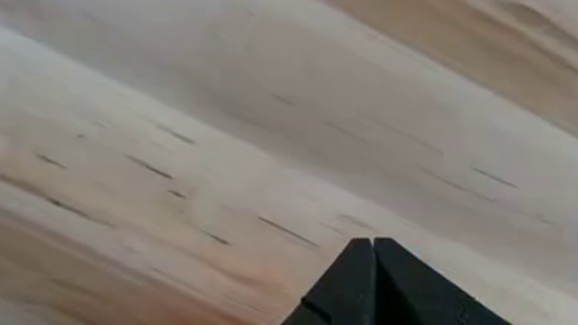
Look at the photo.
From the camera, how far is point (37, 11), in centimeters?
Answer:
13.9
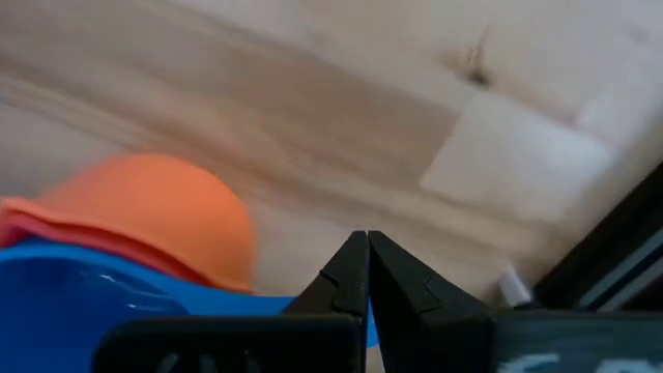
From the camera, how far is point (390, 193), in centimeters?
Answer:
14.4
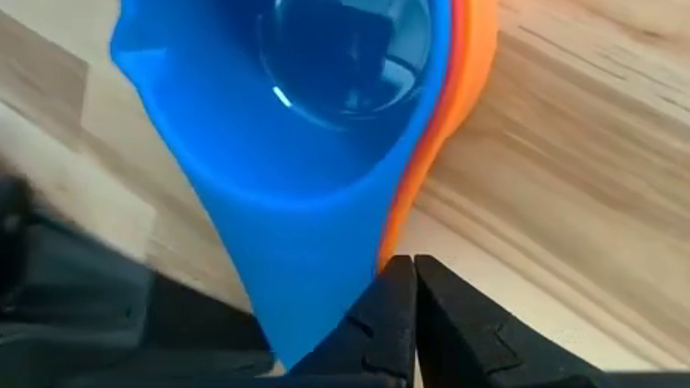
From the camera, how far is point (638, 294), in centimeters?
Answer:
13.4
